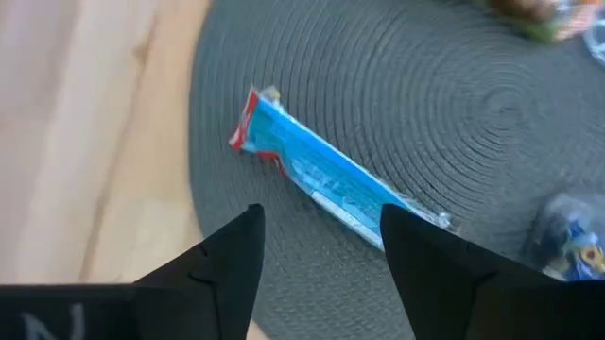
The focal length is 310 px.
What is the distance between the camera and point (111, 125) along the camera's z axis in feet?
0.577

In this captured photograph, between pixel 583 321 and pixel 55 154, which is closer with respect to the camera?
pixel 583 321

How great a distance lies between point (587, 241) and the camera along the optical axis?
6.51 inches

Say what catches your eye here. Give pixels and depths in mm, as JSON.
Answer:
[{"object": "round grey woven mat", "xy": [416, 85], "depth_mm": 182}, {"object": "blue foil-wrapped granola bar", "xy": [326, 175], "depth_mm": 166}]

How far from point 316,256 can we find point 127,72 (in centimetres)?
15.3

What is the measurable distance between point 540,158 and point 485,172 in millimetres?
35

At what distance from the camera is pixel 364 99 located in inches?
7.11

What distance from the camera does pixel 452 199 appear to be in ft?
0.584

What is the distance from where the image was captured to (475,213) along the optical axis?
17.8 centimetres

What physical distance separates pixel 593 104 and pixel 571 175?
1.80 inches

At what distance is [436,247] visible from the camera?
0.234ft

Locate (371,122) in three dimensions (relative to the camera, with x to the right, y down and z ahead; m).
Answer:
(0.041, -0.027, 0.180)

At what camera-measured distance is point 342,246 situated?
17.5 cm

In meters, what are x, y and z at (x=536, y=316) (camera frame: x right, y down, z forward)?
(0.035, 0.022, 0.045)

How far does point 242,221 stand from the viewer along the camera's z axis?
91 millimetres

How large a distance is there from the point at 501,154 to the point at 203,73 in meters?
0.181
